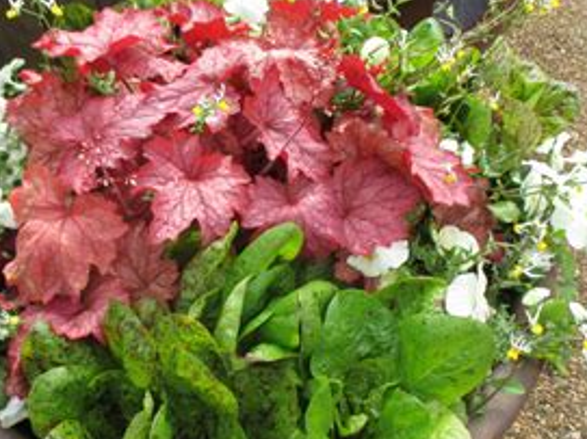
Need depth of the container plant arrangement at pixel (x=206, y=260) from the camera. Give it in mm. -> That's 1059 mm.
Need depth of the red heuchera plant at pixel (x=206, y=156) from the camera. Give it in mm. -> That's 1086 mm.
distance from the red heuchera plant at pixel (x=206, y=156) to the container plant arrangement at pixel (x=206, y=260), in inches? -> Approximately 3.8 in.
